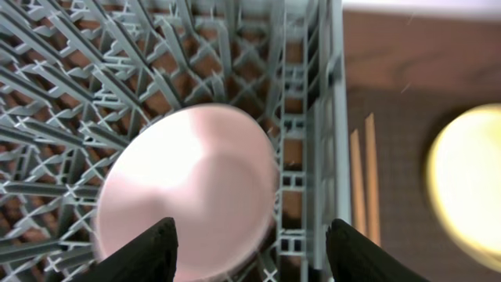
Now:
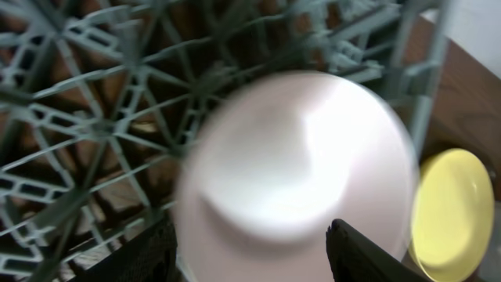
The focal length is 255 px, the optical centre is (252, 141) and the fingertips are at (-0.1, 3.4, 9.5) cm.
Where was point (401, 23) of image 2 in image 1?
[318, 33]
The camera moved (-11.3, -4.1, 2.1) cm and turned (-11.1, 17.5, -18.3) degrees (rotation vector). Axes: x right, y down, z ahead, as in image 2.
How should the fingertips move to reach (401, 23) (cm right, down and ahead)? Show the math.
Match in image 1: (318, 33)
Lens distortion: small
Corrected for the turn = (318, 33) rotated by (11.1, -17.5, 18.3) degrees = (282, -7)
Disparity in x = 282 - 401 = -119 px
Pixels from centre = 282 - 252 = 30 px
Depth = (focal length × move right - pixels from centre × move ahead) / disparity = (255 × (-11.3) - 30 × 2.1) / (-119) = (-2881.5 - 63) / (-119) = -2944.5 / (-119) = 24.7 cm
Right of the camera ≈ 14.6 cm
Down from the camera ≈ -11.5 cm
Offset = (right, down, depth) - fingertips = (14.6, -11.5, 24.7) - (-0.1, 3.4, 9.5) = (14.7, -14.9, 15.2) cm
If I closed now, would that point be between the fingertips? no
